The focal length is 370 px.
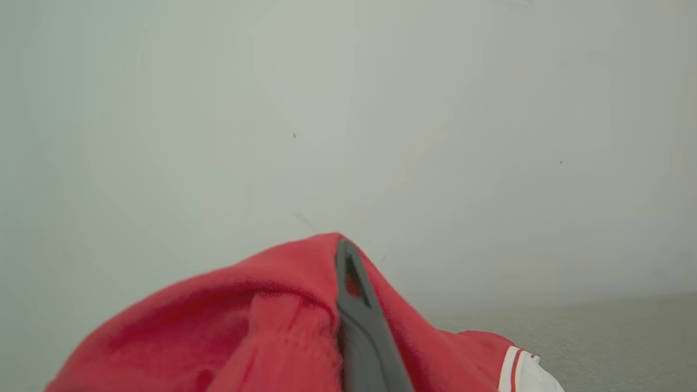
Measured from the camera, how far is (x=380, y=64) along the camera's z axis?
656 mm

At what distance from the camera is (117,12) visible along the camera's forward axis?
0.570 meters

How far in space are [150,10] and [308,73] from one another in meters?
0.262

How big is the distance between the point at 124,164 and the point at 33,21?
0.815ft

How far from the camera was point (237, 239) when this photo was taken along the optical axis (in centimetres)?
66.9

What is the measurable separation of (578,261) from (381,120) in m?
0.552

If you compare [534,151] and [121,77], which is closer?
[121,77]

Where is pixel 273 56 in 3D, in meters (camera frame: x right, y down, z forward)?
(-0.128, -0.232, 0.623)

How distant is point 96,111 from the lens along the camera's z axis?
589mm

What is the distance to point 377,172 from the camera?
0.693 metres

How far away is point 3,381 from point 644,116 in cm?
139.3

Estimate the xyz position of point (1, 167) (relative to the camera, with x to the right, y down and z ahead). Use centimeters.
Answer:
(-58.1, -5.0, 57.5)

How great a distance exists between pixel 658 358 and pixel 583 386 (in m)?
0.114

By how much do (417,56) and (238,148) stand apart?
1.162 ft

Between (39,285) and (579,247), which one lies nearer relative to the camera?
(39,285)

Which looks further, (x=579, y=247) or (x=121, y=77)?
(x=579, y=247)

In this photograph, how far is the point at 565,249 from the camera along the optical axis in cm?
79.8

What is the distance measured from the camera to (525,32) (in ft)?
2.258

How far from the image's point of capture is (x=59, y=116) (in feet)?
1.902

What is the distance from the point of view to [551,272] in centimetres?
80.5

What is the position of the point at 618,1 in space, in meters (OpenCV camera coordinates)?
(0.504, -0.365, 0.705)
